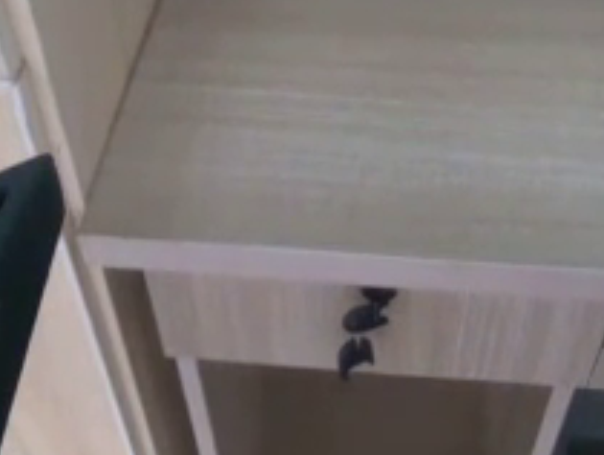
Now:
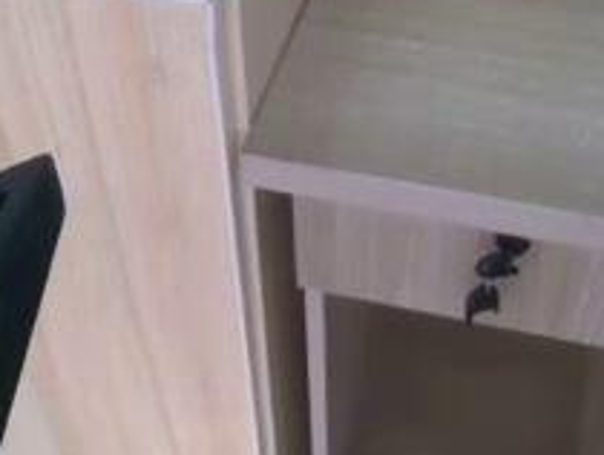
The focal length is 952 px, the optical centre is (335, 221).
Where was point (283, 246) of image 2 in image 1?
[143, 320]
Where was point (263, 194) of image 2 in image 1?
[112, 272]
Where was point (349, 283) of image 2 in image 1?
[218, 349]
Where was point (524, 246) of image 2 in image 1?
[391, 295]
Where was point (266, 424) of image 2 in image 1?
out of view
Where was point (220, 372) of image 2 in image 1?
[99, 451]
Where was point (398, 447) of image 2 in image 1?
out of view
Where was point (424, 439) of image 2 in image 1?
out of view
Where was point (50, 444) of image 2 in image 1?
out of view
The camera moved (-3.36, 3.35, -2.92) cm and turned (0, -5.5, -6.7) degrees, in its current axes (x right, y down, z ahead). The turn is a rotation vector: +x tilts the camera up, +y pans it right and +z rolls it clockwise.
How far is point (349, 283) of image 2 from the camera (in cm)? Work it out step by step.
In image 1: (218, 349)
Lens distortion: small
Corrected for the turn = (218, 349) rotated by (0, 5.5, 6.7) degrees = (296, 339)
Parallax in y = 339 - 283 = 56 px
Pixels from centre = 339 - 221 = 118 px
Depth = (focal length × move down - pixels from centre × move ahead) / parallax = (952 × 3.35 - 118 × (-2.92)) / 56 = (3189.2 - (-344.56)) / 56 = 3533.76 / 56 = 63.1 cm
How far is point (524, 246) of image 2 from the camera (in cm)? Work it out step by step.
In image 1: (391, 295)
Lens distortion: small
Corrected for the turn = (391, 295) rotated by (0, 5.5, 6.7) degrees = (474, 307)
Parallax in y = 307 - 246 = 61 px
Pixels from centre = 307 - 221 = 86 px
Depth = (focal length × move down - pixels from centre × move ahead) / parallax = (952 × 3.35 - 86 × (-2.92)) / 61 = (3189.2 - (-251.12)) / 61 = 3440.32 / 61 = 56.4 cm
